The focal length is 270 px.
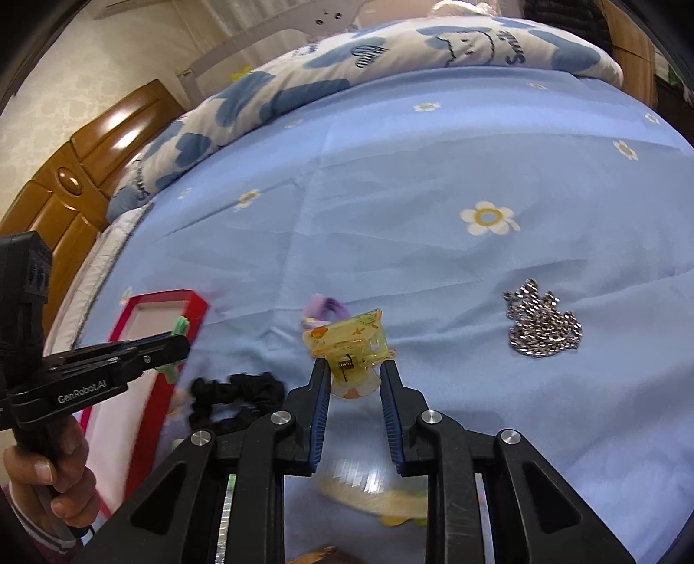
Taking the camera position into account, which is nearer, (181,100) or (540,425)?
(540,425)

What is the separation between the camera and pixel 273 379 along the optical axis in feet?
0.567

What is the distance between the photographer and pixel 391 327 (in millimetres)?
176

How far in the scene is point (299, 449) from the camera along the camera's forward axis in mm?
66

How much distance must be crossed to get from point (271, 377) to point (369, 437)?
79mm

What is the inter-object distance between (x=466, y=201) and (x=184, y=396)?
0.315 metres

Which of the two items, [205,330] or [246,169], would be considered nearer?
[205,330]

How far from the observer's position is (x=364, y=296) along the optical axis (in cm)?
19.6

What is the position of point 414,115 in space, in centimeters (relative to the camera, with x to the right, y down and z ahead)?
(10.1, -29.9, 35.4)

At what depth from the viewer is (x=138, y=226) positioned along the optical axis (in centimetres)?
61.4

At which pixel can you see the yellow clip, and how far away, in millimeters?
(351, 347), 115 millimeters

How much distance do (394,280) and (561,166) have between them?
0.780 feet

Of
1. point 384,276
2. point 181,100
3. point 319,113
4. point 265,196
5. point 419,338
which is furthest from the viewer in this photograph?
point 181,100

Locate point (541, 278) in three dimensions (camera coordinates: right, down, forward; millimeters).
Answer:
(133, -14, 154)

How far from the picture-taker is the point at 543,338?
0.441ft

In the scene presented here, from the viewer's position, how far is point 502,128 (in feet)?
0.877

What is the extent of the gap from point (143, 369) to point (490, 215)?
0.290m

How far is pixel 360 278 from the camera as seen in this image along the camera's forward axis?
20.7cm
